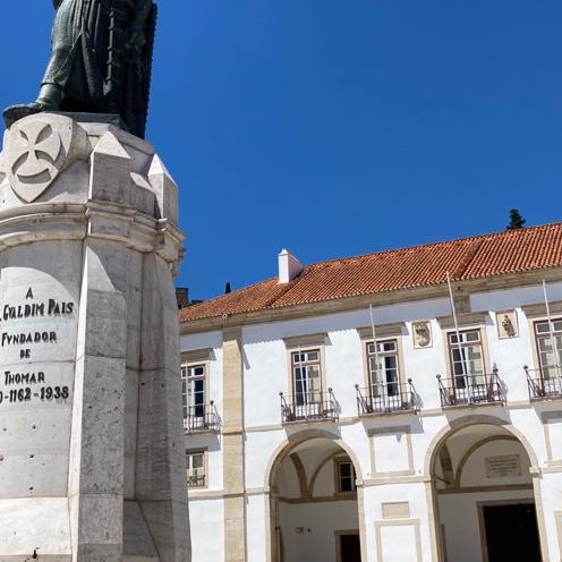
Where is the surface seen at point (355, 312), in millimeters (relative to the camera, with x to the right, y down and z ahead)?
(2130, 899, 23791)

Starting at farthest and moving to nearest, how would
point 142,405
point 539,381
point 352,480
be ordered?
point 352,480, point 539,381, point 142,405

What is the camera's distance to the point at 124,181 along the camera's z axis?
7.03 metres

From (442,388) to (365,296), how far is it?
3.41 metres

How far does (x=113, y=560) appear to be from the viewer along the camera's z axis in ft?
18.7

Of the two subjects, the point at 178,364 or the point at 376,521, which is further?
the point at 376,521

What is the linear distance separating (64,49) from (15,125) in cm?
109

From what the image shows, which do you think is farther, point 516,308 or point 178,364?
point 516,308

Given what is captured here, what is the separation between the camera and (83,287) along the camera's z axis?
6576 mm

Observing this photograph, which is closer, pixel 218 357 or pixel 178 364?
pixel 178 364

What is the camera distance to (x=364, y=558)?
21.7 metres

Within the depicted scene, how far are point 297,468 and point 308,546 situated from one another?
2400 millimetres

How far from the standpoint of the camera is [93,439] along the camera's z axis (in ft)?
19.9

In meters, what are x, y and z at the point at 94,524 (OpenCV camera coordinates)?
(-1.32, 1.72, 5.75)

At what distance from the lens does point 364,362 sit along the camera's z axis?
76.3 ft

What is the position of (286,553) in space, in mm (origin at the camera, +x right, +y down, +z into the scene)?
(148, 8344, 25183)

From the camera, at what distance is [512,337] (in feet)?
72.2

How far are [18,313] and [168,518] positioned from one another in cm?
205

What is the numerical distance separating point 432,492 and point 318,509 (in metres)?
5.35

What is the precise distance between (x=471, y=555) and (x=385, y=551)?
3722mm

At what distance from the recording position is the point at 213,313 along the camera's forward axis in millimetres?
26415

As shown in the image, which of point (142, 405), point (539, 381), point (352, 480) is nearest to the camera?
point (142, 405)

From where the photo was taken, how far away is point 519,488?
23913mm
